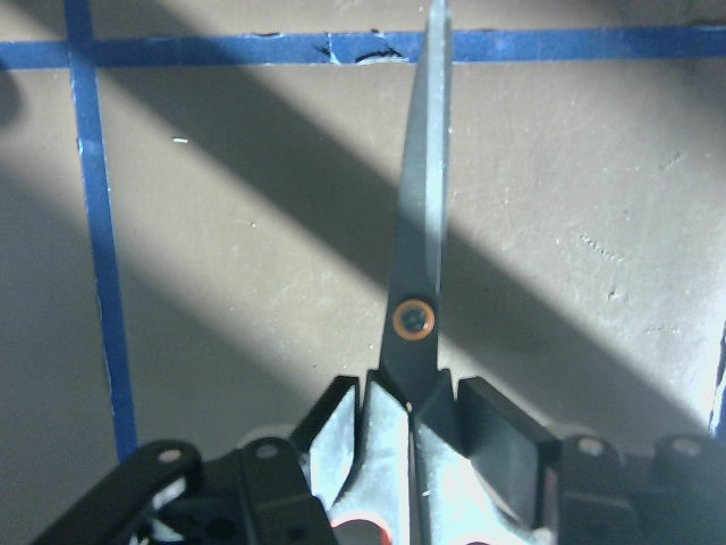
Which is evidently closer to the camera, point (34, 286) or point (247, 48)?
point (247, 48)

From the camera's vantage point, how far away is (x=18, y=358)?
0.724 feet

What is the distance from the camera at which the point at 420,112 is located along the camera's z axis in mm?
137

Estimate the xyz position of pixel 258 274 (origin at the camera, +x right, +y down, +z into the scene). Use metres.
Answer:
(-0.044, 0.001, 0.204)

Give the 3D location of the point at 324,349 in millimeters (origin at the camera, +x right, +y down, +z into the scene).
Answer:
(-19, 30, 207)

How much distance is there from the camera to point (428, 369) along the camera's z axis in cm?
13.6

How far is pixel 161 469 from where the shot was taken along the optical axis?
3.86 inches

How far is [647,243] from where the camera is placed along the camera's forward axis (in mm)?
187

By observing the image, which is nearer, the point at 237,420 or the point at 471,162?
the point at 471,162

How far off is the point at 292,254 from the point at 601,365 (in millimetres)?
123

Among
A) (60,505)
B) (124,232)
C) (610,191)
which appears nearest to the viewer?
(610,191)

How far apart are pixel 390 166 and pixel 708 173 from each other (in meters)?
0.109

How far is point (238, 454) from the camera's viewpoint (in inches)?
4.02

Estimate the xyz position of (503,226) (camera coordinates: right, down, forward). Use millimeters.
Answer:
(47, -16, 190)

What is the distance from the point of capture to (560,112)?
0.594ft

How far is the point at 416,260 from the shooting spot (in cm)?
13.7

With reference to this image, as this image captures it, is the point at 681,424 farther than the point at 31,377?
No

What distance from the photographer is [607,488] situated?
89 mm

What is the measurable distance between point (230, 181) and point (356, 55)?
0.211 feet

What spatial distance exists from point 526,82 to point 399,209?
78 millimetres

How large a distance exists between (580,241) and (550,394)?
0.059 m

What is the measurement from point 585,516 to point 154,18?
199 millimetres

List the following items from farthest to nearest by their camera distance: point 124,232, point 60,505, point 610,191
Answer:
point 60,505 > point 124,232 > point 610,191
